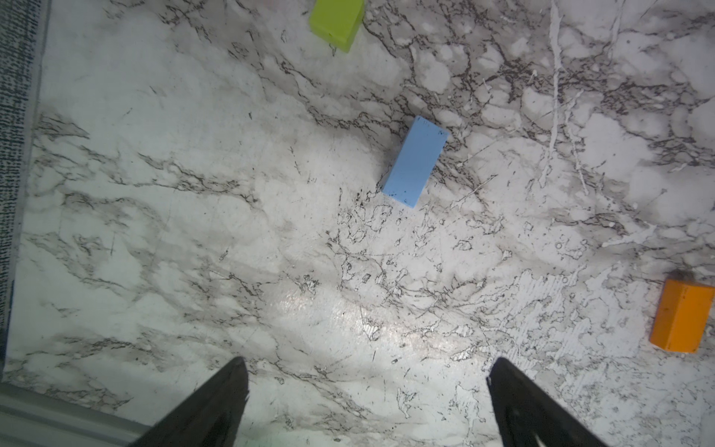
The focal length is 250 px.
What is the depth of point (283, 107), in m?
0.201
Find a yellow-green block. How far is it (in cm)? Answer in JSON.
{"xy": [336, 16], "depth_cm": 17.8}
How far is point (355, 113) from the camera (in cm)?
20.2
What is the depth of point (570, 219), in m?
0.217
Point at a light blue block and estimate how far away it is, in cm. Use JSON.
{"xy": [425, 140], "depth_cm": 19.2}
